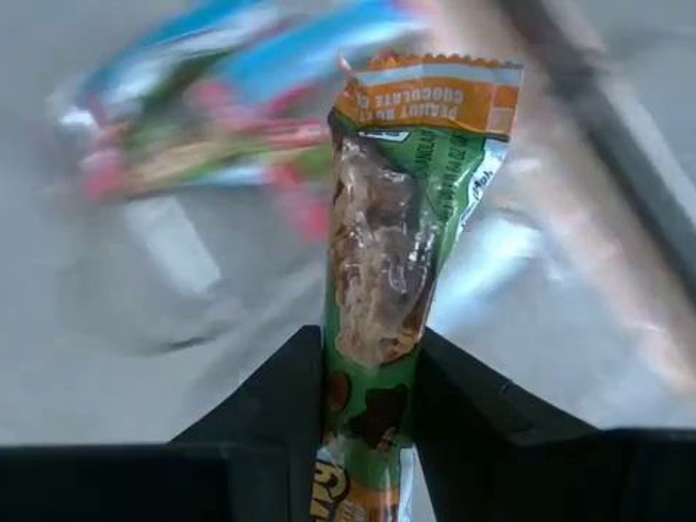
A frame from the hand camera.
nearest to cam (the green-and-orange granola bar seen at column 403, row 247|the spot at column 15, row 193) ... The green-and-orange granola bar seen at column 403, row 247.
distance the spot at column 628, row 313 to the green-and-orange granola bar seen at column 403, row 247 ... 27.2 centimeters.
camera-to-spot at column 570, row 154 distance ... 30.1 centimeters.
